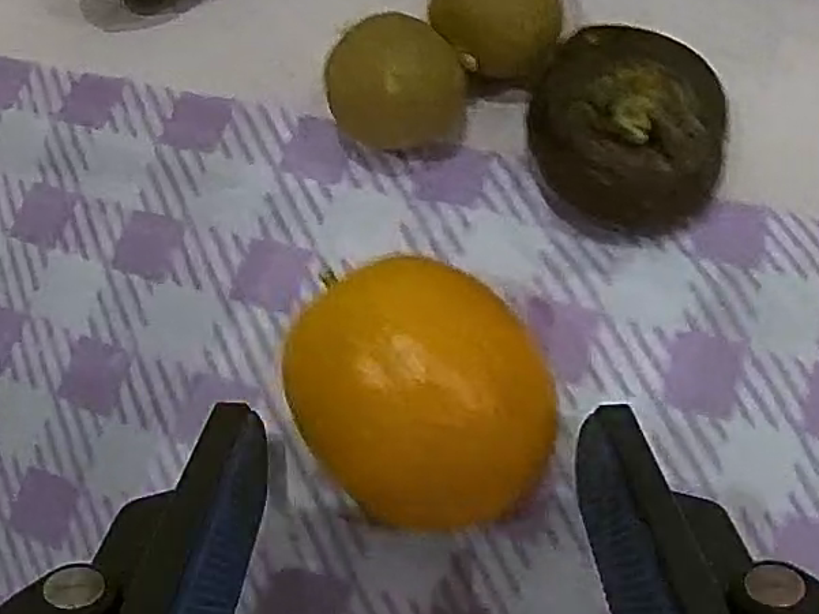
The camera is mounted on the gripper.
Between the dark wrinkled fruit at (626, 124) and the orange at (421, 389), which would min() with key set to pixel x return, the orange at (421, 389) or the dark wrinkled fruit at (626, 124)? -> the orange
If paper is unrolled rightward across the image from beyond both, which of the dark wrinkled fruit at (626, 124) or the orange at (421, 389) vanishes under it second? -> the dark wrinkled fruit
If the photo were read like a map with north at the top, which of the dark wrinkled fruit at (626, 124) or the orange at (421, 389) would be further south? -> the orange
